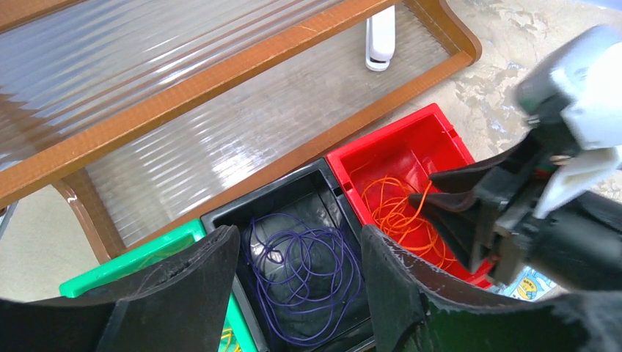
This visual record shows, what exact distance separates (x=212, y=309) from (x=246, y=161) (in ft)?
0.888

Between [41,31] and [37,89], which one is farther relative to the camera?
[41,31]

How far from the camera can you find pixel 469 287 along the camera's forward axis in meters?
0.076

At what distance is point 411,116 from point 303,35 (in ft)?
0.412

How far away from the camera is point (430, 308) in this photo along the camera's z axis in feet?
0.211

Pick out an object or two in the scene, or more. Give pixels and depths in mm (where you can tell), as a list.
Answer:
- yellow cable (225, 334)
- dark purple-blue cable (308, 272)
- black bin (265, 200): 286 mm

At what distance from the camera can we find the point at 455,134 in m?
0.290

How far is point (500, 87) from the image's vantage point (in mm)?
422

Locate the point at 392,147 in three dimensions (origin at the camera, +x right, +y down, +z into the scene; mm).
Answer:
(81, -33, 331)

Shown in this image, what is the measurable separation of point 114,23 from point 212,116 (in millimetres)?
191

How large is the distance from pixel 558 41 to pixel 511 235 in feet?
1.467

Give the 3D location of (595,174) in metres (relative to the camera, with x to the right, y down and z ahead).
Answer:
(0.124, -0.002, 0.138)

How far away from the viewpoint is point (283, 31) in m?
0.234

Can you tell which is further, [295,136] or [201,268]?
[295,136]

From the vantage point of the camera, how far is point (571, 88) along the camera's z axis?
118mm

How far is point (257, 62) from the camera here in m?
0.223

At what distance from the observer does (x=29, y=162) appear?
0.194m
